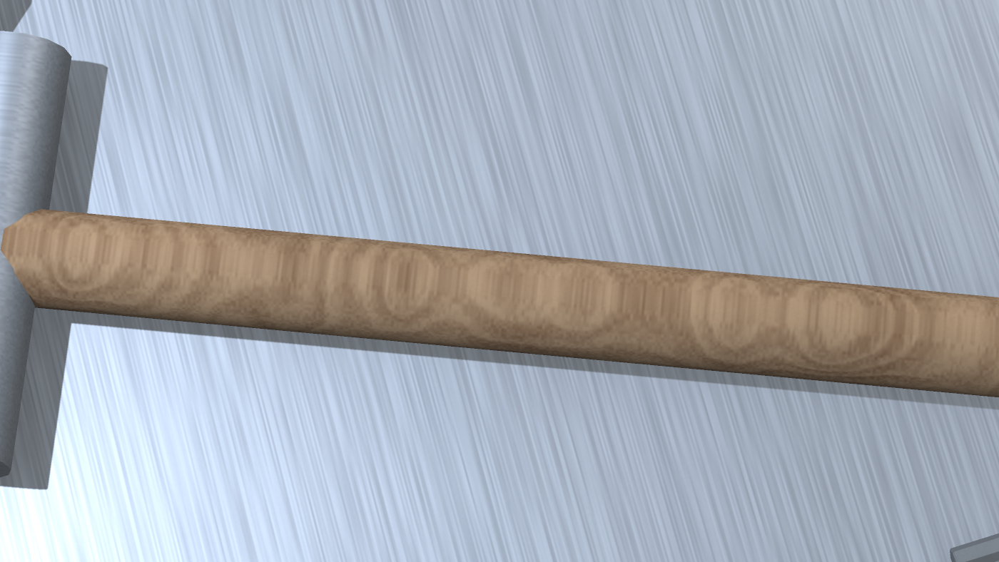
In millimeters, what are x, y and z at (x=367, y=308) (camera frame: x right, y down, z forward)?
(-33, 7, 911)

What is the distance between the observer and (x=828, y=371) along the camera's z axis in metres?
0.91

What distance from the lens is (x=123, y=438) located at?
92.4 cm

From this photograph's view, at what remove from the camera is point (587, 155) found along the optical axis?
94.7 cm

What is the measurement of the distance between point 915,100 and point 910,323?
0.07 meters

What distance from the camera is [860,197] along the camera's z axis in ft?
3.09

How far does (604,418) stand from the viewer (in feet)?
3.04

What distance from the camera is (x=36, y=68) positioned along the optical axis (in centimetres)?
92.9

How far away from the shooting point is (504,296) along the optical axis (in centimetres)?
90.8

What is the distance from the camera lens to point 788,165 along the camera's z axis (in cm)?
94.6

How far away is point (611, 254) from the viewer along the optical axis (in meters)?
0.94

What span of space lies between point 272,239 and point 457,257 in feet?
0.15

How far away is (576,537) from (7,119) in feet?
0.58

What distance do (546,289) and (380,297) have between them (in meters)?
0.04

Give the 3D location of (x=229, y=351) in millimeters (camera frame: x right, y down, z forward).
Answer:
(-68, 18, 931)

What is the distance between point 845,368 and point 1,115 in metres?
0.22

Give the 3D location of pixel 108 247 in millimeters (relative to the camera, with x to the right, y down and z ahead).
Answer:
(-97, -8, 913)

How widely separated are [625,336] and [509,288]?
3.1cm
